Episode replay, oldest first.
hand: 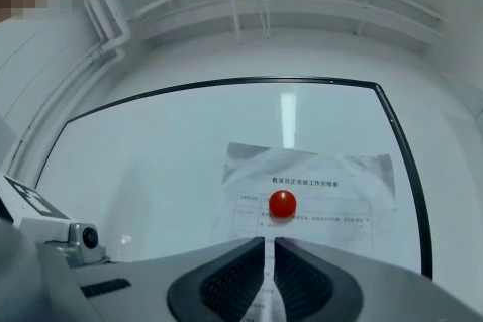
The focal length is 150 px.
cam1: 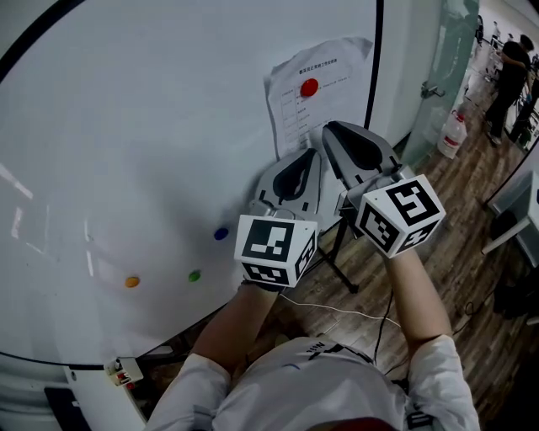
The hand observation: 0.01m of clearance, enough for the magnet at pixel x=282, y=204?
nope
